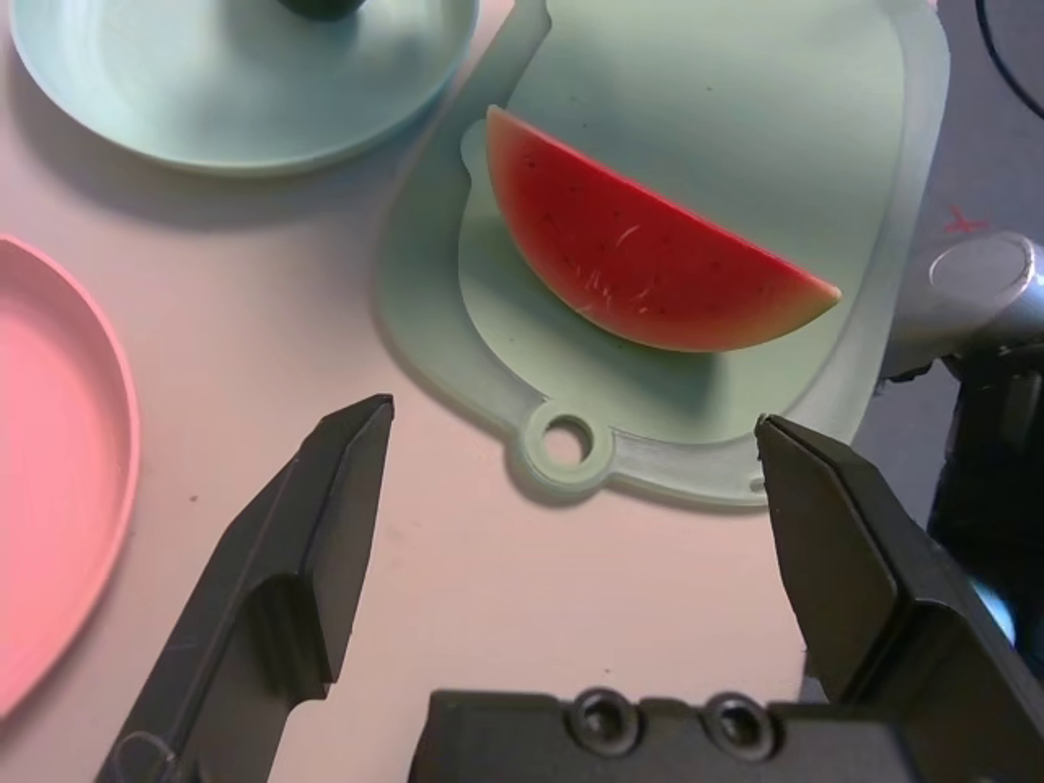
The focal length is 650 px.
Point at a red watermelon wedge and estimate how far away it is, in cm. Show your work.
Pixel: (640, 265)
Edges: (492, 187), (775, 337)
Size in pixels = sqrt((775 - 492)^2 + (337 - 187)^2) = 320 px
Actual size ≈ 10.1 cm
Depth = focal length * actual size / size in pixels = 650 * 10.1 / 320 = 20.5 cm
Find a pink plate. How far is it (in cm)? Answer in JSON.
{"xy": [70, 431], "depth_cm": 21.9}
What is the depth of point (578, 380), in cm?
23.1
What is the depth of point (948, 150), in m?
1.175
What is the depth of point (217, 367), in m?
0.235
